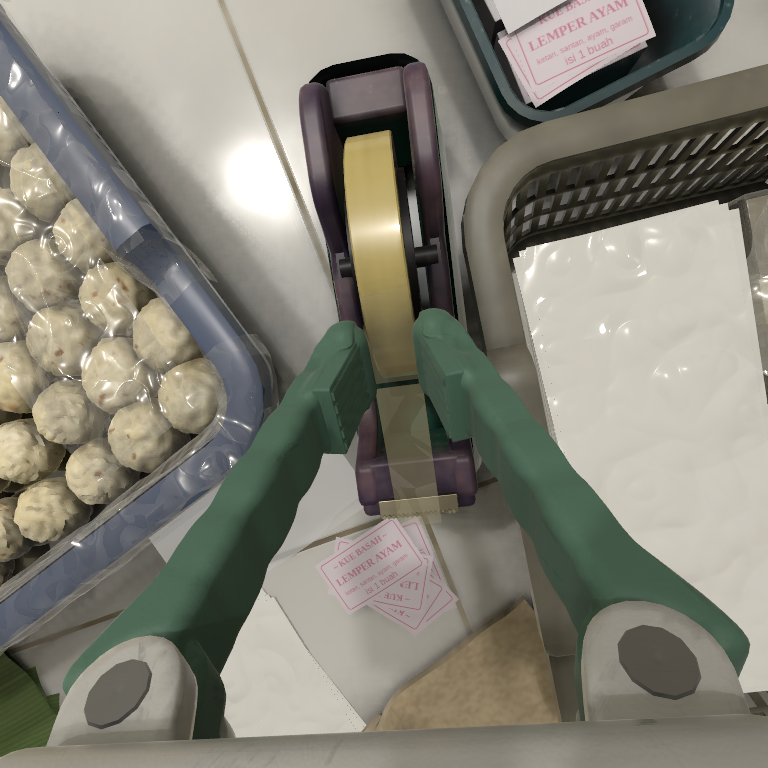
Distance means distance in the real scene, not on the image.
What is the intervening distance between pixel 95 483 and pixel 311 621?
0.16 metres

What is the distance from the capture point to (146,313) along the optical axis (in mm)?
243

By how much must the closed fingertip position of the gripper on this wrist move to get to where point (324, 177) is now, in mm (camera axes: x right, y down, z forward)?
(-27, -72, 13)

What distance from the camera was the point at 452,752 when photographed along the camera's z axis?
0.162 ft

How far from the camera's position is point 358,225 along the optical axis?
0.537 feet

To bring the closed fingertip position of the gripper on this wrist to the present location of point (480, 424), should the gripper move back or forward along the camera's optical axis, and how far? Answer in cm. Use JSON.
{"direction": "back", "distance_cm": 5.1}

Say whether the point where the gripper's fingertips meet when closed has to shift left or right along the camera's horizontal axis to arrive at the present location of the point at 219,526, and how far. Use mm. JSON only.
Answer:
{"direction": "left", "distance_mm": 38}

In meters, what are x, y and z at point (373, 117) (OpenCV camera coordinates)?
(-0.005, -0.118, 0.210)

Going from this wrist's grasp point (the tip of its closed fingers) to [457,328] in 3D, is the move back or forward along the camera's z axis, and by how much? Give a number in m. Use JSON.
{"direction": "back", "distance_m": 0.020}

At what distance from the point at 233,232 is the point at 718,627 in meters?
0.30

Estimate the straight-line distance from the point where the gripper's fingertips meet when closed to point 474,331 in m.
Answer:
0.12

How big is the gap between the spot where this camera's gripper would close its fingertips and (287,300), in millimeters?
140

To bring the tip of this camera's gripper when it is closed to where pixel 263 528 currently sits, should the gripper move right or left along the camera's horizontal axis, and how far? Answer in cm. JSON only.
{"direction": "left", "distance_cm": 3.2}

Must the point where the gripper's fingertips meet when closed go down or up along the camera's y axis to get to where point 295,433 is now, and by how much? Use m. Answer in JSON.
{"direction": "down", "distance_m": 0.024}

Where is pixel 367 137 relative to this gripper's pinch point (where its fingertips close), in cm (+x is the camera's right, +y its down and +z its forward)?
(-1.0, -8.3, 0.5)

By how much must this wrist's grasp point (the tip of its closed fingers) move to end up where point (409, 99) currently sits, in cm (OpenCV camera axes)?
(0.6, -9.9, 0.7)

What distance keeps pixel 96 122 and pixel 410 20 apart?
202 millimetres

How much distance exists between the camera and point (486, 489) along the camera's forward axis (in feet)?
0.95

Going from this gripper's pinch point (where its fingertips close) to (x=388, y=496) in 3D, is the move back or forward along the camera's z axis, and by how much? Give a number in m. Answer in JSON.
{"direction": "forward", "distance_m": 0.033}

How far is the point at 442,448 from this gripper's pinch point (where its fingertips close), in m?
0.06
